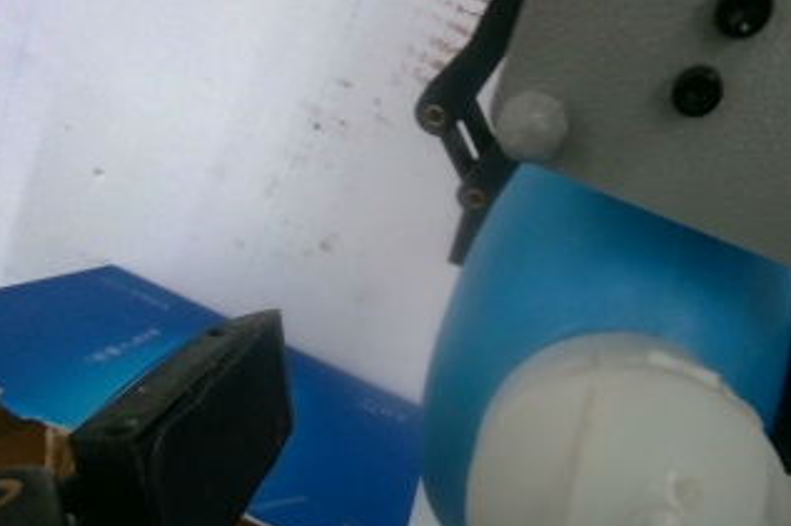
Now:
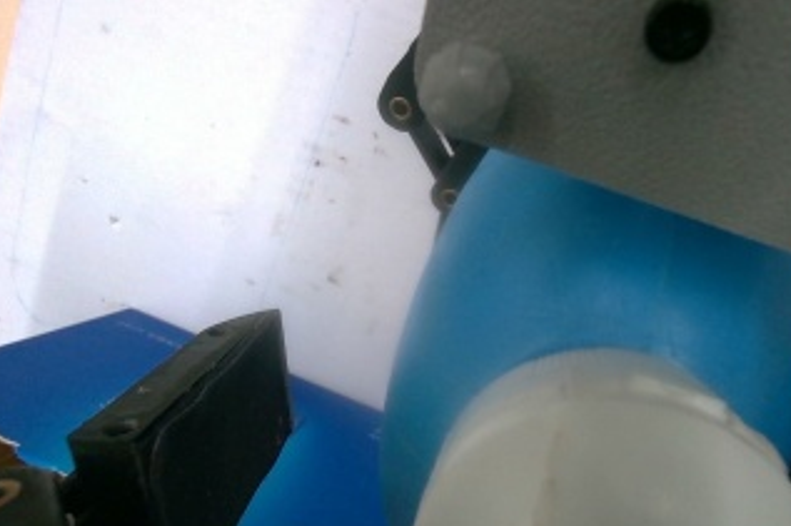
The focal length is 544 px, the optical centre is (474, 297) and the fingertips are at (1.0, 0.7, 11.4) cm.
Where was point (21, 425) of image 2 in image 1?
[3, 373]
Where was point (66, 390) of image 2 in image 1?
[47, 341]
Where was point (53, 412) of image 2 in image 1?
[35, 365]
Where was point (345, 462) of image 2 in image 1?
[335, 429]
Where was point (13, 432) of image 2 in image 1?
out of view
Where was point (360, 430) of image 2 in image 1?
[348, 399]
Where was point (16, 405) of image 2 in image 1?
out of view
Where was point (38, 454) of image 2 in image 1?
[22, 402]
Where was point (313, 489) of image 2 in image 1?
[304, 453]
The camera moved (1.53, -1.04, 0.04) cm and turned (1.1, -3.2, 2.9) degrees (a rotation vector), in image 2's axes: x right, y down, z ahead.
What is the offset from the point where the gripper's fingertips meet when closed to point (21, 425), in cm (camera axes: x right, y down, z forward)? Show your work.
Same point in image 1: (3, 373)
Lens distortion: small
Without the rotation = (3, 373) rotated by (-1.1, 3.2, -2.9) degrees = (57, 402)
Parallax in x = 57 - 21 = 36 px
Pixels from centre = 57 - 474 = -417 px
Depth = (focal length * move right - pixels from centre * move ahead) / parallax = (544 * 1.53 - (-417) * 0.04) / 36 = (832.32 - (-16.68)) / 36 = 849 / 36 = 23.6 cm
Right of the camera ≈ -19.9 cm
Down from the camera ≈ 5.6 cm
From the fingertips = (right, down, depth) - fingertips = (-19.9, 5.6, 23.6) - (1.0, 0.7, 11.4) = (-20.9, 4.9, 12.2) cm
Between the fingers? no
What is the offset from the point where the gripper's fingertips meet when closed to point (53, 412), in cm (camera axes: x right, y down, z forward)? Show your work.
Same point in image 1: (35, 365)
Lens distortion: small
Without the rotation = (35, 365) rotated by (-1.1, 3.2, -2.9) degrees = (86, 393)
Parallax in x = 86 - 53 = 33 px
Pixels from centre = 86 - 474 = -388 px
Depth = (focal length * move right - pixels from centre * move ahead) / parallax = (544 * 1.53 - (-388) * 0.04) / 33 = (832.32 - (-15.52)) / 33 = 847.84 / 33 = 25.7 cm
Right of the camera ≈ -20.2 cm
Down from the camera ≈ 5.5 cm
From the fingertips = (right, down, depth) - fingertips = (-20.2, 5.5, 25.7) - (1.0, 0.7, 11.4) = (-21.2, 4.8, 14.3) cm
Between the fingers? no
